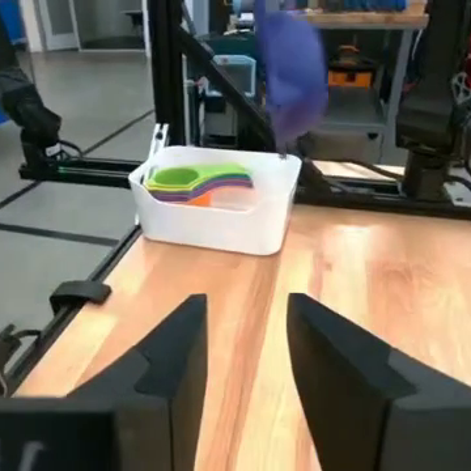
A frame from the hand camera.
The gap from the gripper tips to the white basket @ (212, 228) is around 38.5 cm.
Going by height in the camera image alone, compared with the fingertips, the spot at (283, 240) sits higher.
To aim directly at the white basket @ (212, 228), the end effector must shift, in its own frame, down.
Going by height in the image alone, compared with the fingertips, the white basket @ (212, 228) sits higher.
